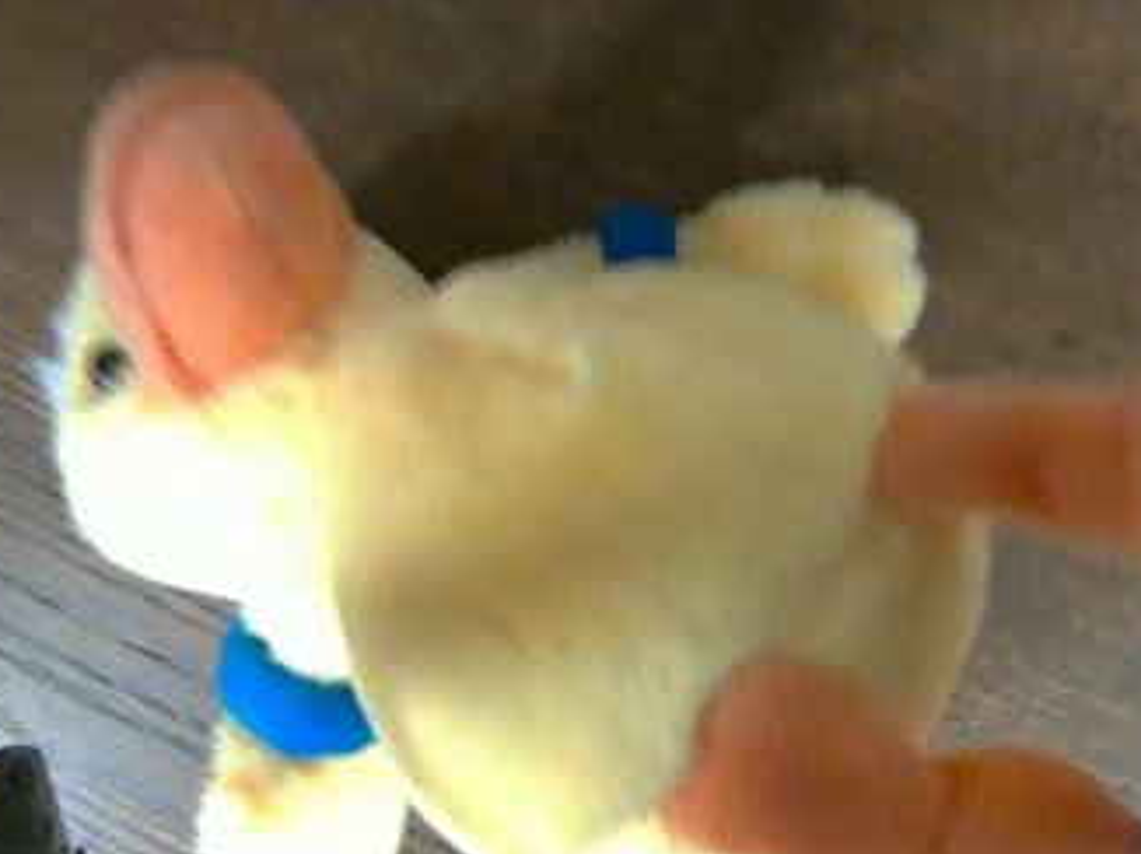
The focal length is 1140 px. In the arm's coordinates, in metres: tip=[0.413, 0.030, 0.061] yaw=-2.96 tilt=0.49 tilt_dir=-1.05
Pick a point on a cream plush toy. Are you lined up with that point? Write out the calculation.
Cream plush toy: at (554, 603)
Going straight down, the gripper lands at: (708, 633)
Error right in the picture ~ -0.007 m
Error up in the picture ~ 0.016 m
Picture right, in the arm's axes = (cos(yaw), sin(yaw)) = (cos(-2.96), sin(-2.96)) = (-0.984, -0.181)
Picture up, in the arm's axes = (-sin(yaw), cos(yaw)) = (0.181, -0.984)
Move = error right * picture right + error up * picture up = -0.007 * (-0.984, -0.181) + 0.016 * (0.181, -0.984) = (0.010, -0.014) m
Goal = tip + move = (0.413, 0.030) + (0.010, -0.014) = (0.423, 0.016) m
Distance to move = sqrt(0.010**2 + (-0.014)**2) = 0.017 m
Lined up (within 0.02 m)? 0.017 < 0.02, so yes
